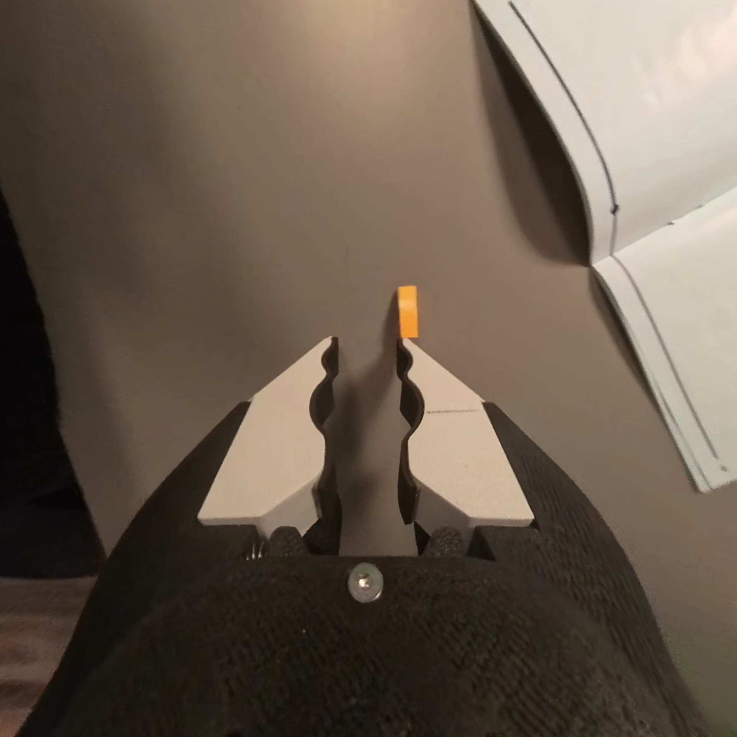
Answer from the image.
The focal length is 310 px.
Which one is deeper in the image, the spot at pixel (539, 425) or the spot at pixel (209, 475)? Return JSON. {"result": "spot at pixel (539, 425)"}
Guess how far the spot at pixel (307, 407) is from the lens. In cm, please. Return JSON. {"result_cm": 9.2}
In this picture, how far from the camera is the spot at pixel (388, 428), in cm? Return JSON. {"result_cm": 16.6}
Is the spot at pixel (421, 36) or is the spot at pixel (54, 240) the farther one from the camera? Return JSON. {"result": "spot at pixel (54, 240)"}
